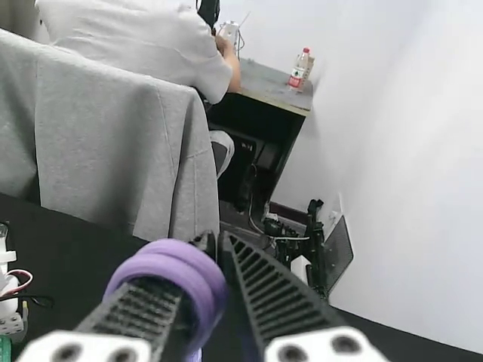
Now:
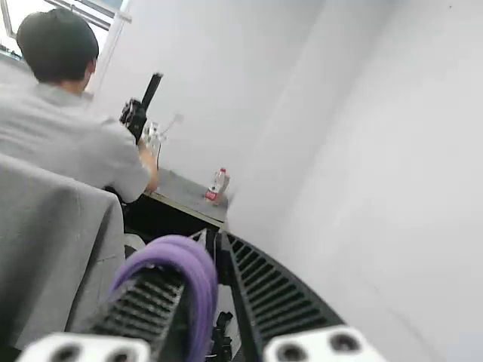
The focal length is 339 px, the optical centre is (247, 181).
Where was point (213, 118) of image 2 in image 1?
out of view
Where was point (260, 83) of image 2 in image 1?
out of view
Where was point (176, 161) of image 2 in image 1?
[255, 47]
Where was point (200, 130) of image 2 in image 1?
[277, 5]
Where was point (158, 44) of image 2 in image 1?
out of view
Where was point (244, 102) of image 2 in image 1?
out of view
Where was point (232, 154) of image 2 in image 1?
[315, 31]
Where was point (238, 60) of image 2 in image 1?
out of view
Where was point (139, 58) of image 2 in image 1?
out of view
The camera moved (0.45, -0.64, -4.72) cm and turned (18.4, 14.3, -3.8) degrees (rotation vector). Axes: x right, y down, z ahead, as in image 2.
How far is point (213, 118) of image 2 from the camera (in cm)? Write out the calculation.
Same point in image 1: out of view, so can't triangulate
Depth by eye: about 191.2 cm
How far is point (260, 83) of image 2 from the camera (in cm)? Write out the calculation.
Same point in image 1: out of view, so can't triangulate
Depth by eye: about 186.8 cm
